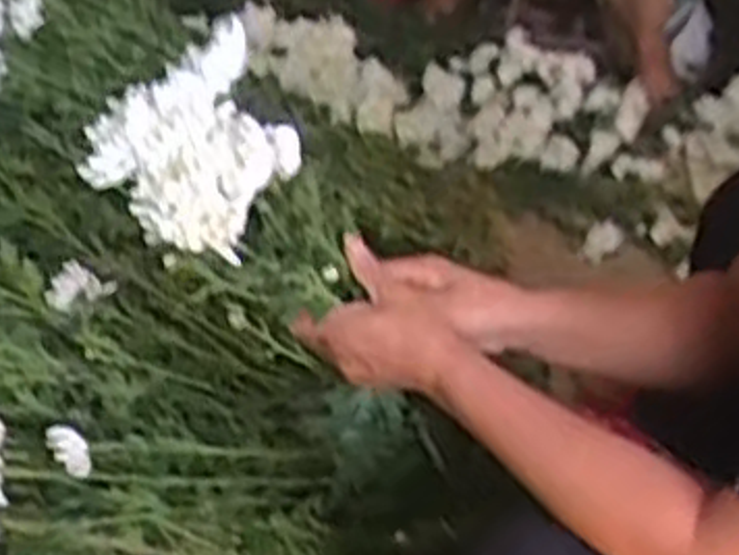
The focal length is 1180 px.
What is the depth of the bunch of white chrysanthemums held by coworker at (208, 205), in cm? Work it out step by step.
Edges: (165, 69), (352, 446)
Physical size: about 27.2 cm
Size in pixels = sqrt((352 - 165)^2 + (446 - 69)^2) = 421 px
Depth = focal length * physical size / size in pixels = 1180 * 27.2 / 421 = 76.2 cm
